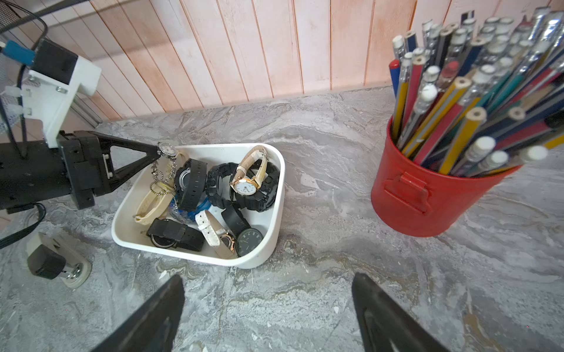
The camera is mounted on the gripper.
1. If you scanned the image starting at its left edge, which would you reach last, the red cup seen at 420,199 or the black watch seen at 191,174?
the red cup
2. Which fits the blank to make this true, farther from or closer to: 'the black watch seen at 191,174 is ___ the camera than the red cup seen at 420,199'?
farther from
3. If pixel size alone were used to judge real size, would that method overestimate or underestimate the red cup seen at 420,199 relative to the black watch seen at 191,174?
overestimate
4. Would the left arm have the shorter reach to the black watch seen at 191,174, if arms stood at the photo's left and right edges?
yes
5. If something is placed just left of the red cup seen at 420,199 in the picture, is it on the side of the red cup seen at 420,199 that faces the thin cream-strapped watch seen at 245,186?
yes
